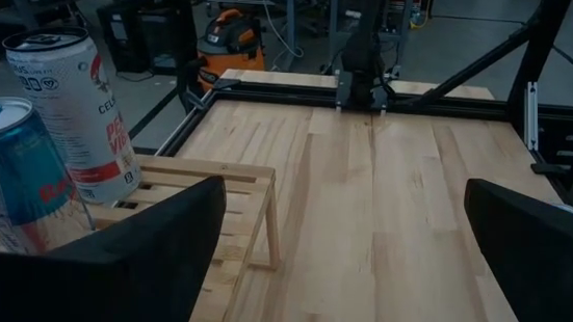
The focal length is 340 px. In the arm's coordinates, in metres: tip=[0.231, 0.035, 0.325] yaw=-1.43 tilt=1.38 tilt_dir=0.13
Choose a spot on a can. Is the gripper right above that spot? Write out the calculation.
Can: at (54, 60)
Where the gripper would land: below the image
Offset right in the image ≈ -0.209 m
Offset up in the image ≈ 0.157 m
Image right, in the arm's axes = (cos(yaw), sin(yaw)) = (cos(-1.43), sin(-1.43)) = (0.140, -0.990)
Image up, in the arm's axes = (-sin(yaw), cos(yaw)) = (0.990, 0.140)
Move = offset right × image right + offset up × image up = -0.209 × (0.140, -0.990) + 0.157 × (0.990, 0.140) = (0.126, 0.229) m
Target = tip + move = (0.231, 0.035) + (0.126, 0.229) = (0.357, 0.264) m
Length of the move = √(0.126² + 0.229²) = 0.261 m
Lined up (within 0.02 m)? 0.261 ≥ 0.02, so no
